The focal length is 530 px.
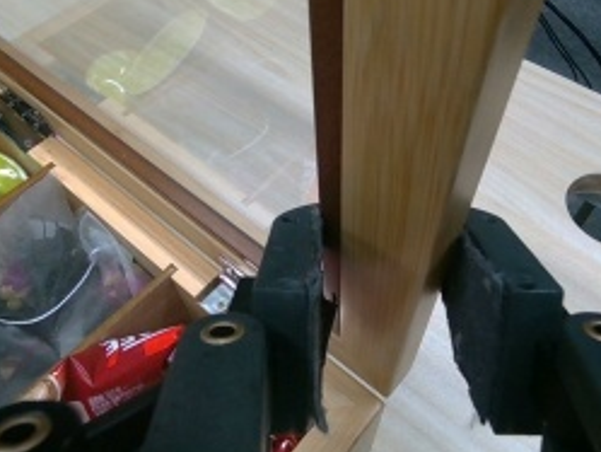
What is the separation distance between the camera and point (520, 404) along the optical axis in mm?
75

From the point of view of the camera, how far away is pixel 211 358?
6.4cm

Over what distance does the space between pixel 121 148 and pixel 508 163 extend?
8.26 inches

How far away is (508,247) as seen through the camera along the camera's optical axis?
3.24 inches

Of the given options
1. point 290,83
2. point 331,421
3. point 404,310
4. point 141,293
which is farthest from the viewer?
point 290,83

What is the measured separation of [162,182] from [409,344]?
10.7 cm

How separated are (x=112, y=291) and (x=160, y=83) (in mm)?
196

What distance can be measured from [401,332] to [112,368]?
97mm

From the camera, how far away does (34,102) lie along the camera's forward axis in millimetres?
209

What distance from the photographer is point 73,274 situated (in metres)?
0.195

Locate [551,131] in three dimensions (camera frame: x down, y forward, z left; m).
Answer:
(-0.057, 0.305, -0.152)

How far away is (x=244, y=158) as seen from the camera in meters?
0.301

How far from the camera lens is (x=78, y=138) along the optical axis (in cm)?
19.9

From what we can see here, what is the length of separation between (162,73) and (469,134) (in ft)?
1.032

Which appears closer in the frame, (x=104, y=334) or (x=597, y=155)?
(x=104, y=334)

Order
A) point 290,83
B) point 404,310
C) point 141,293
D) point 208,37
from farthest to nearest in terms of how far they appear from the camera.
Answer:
point 208,37
point 290,83
point 141,293
point 404,310

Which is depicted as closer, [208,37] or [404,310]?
[404,310]

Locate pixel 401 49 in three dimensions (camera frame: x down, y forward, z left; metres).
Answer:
(-0.020, 0.060, -0.012)

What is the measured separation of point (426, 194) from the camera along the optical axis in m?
0.074

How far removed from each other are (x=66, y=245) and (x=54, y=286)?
0.049 ft

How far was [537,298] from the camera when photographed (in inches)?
2.74

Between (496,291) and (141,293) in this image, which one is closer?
(496,291)

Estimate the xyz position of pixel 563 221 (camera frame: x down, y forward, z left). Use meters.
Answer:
(-0.003, 0.269, -0.140)
